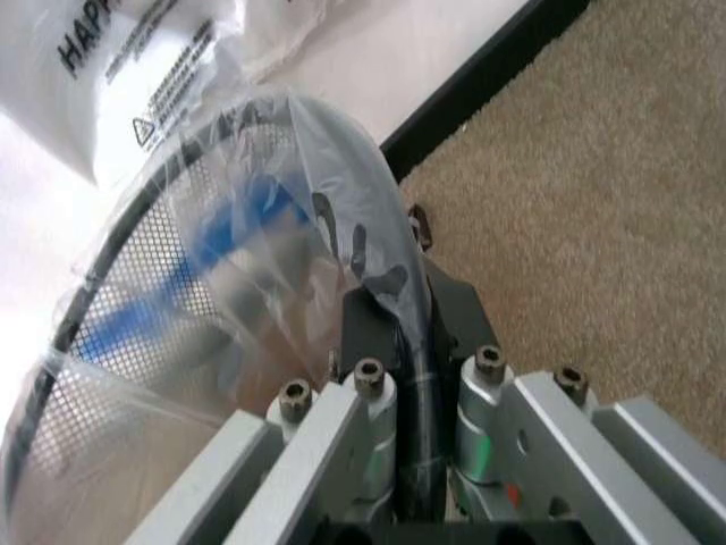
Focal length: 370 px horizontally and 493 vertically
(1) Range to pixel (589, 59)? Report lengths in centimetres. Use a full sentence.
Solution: The camera sees pixel (589, 59) at a depth of 36 centimetres.
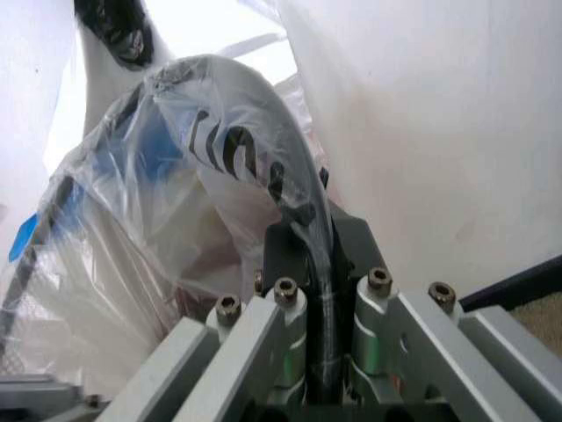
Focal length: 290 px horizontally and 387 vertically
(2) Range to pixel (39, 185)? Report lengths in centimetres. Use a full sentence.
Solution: The camera sees pixel (39, 185) at a depth of 40 centimetres.
